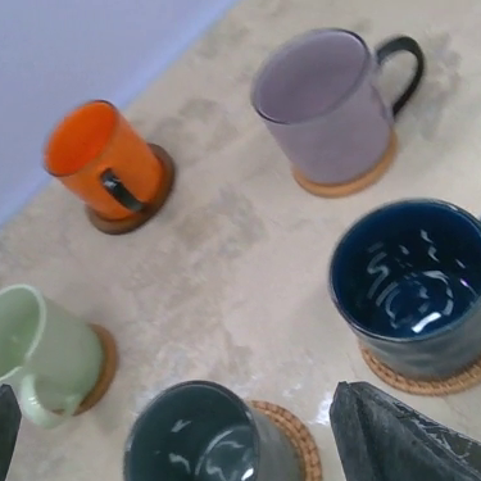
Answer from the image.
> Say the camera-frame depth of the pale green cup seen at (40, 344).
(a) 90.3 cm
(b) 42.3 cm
(b) 42.3 cm
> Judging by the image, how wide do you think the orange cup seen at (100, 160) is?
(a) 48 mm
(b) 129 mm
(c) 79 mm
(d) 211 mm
(c) 79 mm
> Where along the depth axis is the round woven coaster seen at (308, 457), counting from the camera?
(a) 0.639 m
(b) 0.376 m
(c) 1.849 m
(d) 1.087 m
(b) 0.376 m
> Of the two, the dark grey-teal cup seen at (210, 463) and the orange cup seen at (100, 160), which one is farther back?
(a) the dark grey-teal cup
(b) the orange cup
(b) the orange cup
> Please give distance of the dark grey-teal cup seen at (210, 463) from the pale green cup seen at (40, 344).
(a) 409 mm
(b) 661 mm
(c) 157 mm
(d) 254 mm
(c) 157 mm
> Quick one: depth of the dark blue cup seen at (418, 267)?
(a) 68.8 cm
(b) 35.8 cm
(b) 35.8 cm
